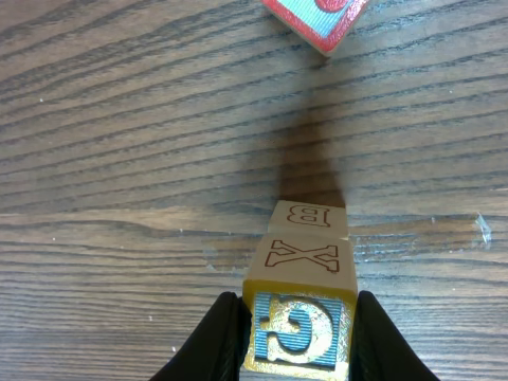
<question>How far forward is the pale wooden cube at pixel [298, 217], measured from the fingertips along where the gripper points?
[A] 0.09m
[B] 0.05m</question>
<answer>B</answer>
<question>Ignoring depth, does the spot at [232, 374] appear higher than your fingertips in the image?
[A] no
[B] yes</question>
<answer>A</answer>
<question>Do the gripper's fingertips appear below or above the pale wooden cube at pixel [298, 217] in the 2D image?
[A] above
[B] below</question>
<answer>B</answer>
